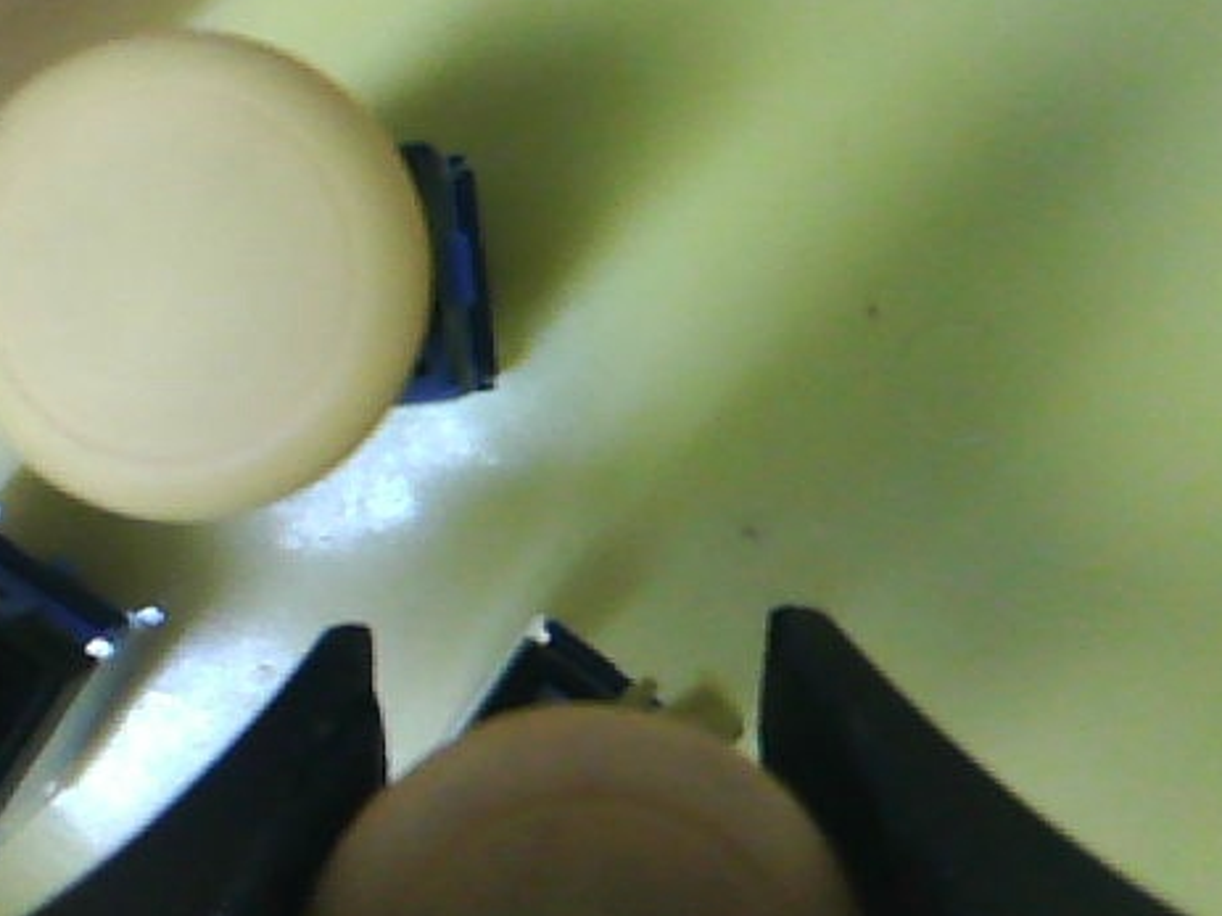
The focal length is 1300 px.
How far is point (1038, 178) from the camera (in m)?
0.175
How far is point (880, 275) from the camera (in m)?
0.176
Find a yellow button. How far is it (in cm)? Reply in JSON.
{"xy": [188, 265], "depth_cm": 10.1}
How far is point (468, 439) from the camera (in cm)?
17.8
